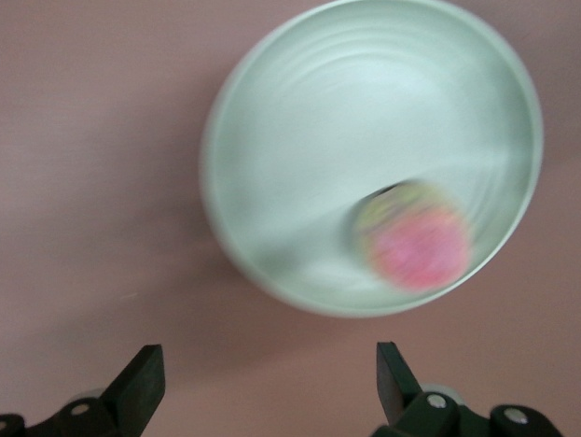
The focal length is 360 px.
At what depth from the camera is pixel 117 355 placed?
0.350m

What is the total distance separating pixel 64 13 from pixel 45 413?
0.392 meters

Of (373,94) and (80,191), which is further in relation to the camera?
(80,191)

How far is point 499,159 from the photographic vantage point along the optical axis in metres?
0.244

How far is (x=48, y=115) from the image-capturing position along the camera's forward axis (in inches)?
10.11

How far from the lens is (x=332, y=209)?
274mm

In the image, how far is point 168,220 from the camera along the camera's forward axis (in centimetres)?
28.8

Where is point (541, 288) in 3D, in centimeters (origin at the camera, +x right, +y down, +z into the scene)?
(21.2, 6.0, 30.0)

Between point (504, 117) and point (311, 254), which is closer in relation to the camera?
point (504, 117)

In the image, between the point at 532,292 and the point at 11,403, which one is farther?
the point at 11,403

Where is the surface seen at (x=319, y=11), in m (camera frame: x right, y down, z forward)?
(0.017, -0.121, 0.209)

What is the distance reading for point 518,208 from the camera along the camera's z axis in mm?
244

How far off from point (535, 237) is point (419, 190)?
112mm

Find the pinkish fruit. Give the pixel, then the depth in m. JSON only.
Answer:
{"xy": [418, 241], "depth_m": 0.230}

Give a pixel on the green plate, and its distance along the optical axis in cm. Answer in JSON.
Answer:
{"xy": [300, 113], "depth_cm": 24.5}

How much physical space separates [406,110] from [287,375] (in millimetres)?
265

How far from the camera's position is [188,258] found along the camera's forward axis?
0.301 meters

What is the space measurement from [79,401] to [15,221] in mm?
254

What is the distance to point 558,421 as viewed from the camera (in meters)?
0.363
